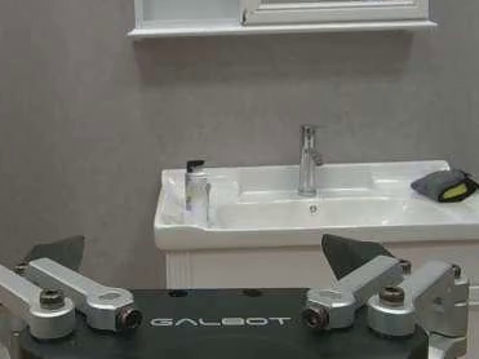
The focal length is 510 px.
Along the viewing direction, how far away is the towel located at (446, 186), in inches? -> ~48.5 inches
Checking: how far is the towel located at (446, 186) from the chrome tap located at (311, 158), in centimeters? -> ~32.5 centimeters
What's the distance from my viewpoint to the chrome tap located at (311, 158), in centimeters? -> ~134.4 centimeters
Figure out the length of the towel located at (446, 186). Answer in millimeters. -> ~148 millimeters
